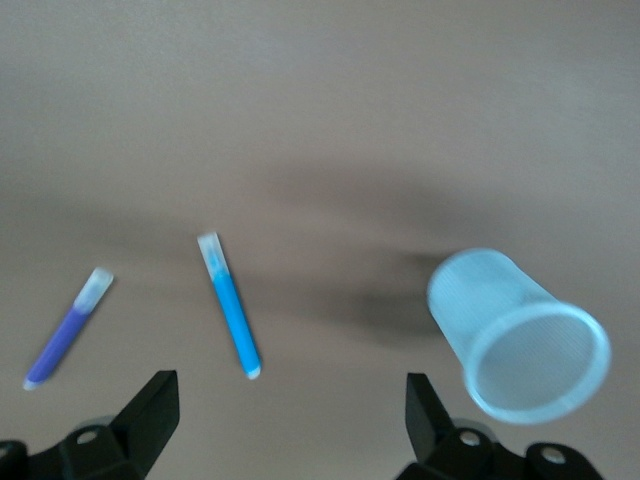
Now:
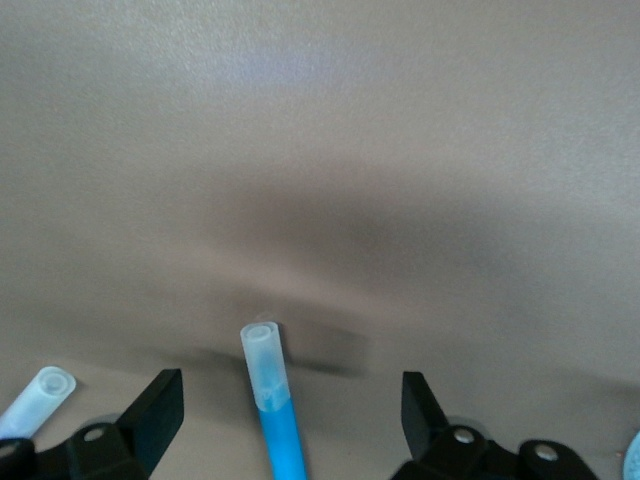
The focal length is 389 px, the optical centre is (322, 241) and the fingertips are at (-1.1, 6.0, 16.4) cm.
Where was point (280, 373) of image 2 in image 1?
[221, 258]
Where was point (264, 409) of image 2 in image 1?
[215, 281]
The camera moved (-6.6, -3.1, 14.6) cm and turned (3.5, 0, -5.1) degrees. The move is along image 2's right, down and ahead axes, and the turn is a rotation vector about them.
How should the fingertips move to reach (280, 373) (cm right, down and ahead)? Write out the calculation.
Match in image 1: (221, 258)
Lens distortion: small
With the camera's turn undone = (221, 258) rotated by (-3.5, 0, 5.1) degrees = (218, 273)
Disparity in y = 273 − 373 = -100 px
Pixels from centre = 273 − 241 = 32 px
Depth = (focal length × move down − pixels from centre × move ahead) ÷ disparity = (389 × (-3.1) − 32 × 14.6) ÷ (-100) = (-1205.9 − 467.2) ÷ (-100) = -1673.1 ÷ (-100) = 16.7 cm
Right of the camera = (x − centre x) × depth ÷ focal length = (280 − 322) × 16.7 ÷ 389 = -1.8 cm
Down from the camera = (y − centre y) × depth ÷ focal length = (373 − 241) × 16.7 ÷ 389 = 5.7 cm
Offset = (right, down, depth) − fingertips = (-1.8, 5.7, 16.7) − (-1.1, 6.0, 16.4) = (-0.7, -0.3, 0.3) cm
Between the fingers? yes
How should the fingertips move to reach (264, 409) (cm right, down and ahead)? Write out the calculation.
Match in image 1: (215, 281)
Lens distortion: small
With the camera's turn undone = (215, 281) rotated by (-3.5, 0, 5.1) degrees = (210, 295)
Disparity in y = 295 − 409 = -114 px
Pixels from centre = 295 − 241 = 54 px
Depth = (focal length × move down − pixels from centre × move ahead) ÷ disparity = (389 × (-3.1) − 54 × 14.6) ÷ (-114) = (-1205.9 − 788.4) ÷ (-114) = -1994.3 ÷ (-114) = 17.5 cm
Right of the camera = (x − centre x) × depth ÷ focal length = (264 − 322) × 17.5 ÷ 389 = -2.6 cm
Down from the camera = (y − centre y) × depth ÷ focal length = (409 − 241) × 17.5 ÷ 389 = 7.6 cm
Offset = (right, down, depth) − fingertips = (-2.6, 7.6, 17.5) − (-1.1, 6.0, 16.4) = (-1.5, 1.6, 1.1) cm
Between the fingers? maybe
